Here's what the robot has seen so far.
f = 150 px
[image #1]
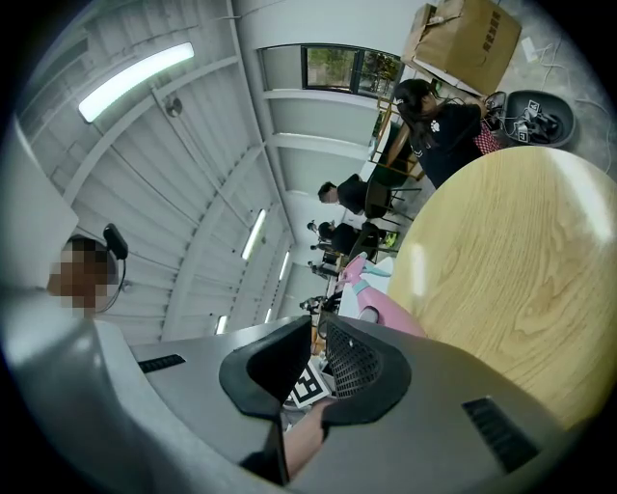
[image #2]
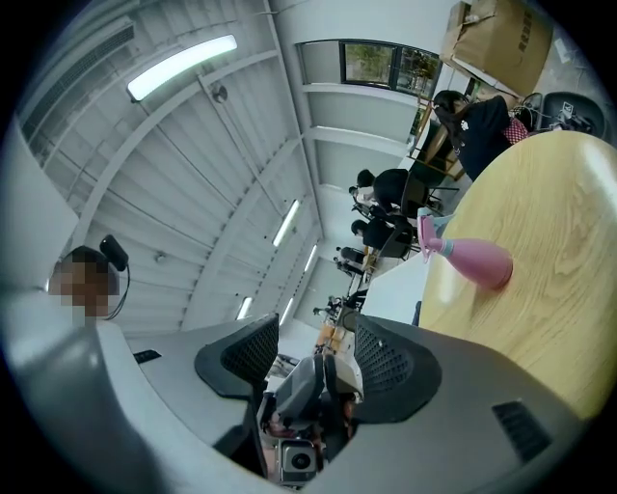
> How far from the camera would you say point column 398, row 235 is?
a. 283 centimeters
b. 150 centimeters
b. 150 centimeters
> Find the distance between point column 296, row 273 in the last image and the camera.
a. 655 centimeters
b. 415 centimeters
b. 415 centimeters
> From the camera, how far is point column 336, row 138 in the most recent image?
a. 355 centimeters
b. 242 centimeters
b. 242 centimeters
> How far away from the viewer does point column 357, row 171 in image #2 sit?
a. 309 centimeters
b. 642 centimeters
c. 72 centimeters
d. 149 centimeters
a. 309 centimeters
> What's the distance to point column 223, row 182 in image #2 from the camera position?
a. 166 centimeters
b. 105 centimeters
a. 166 centimeters
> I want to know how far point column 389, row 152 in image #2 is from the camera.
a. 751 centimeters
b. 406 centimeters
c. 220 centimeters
c. 220 centimeters
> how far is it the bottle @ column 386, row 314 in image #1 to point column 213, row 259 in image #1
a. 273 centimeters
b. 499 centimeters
a. 273 centimeters
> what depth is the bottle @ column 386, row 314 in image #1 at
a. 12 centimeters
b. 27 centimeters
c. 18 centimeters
c. 18 centimeters
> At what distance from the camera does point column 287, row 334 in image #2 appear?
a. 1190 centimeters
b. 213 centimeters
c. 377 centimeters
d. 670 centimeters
c. 377 centimeters
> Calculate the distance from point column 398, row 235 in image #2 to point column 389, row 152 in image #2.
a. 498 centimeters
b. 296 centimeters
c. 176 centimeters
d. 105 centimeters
c. 176 centimeters
